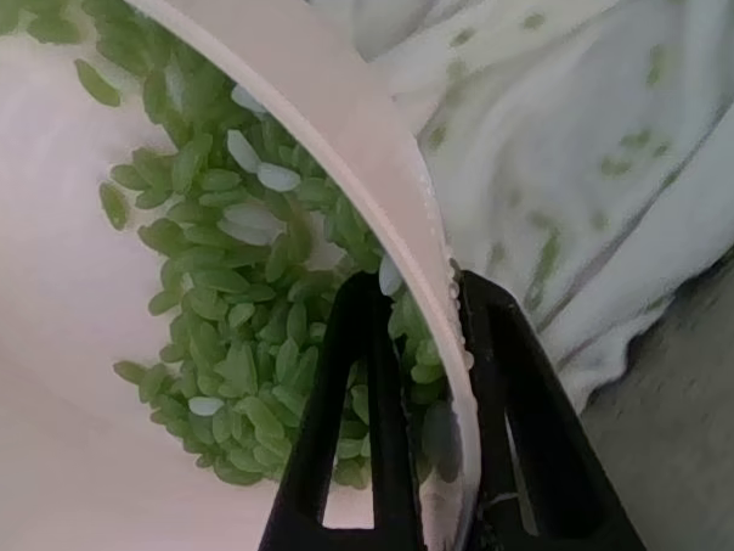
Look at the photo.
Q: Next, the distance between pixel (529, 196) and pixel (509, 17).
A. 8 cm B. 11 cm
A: A.
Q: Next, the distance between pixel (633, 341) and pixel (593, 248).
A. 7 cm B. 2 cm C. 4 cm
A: A.
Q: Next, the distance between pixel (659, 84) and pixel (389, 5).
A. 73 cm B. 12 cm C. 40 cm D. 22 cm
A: B.
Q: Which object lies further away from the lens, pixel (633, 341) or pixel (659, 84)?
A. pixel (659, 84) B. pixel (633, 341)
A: B.
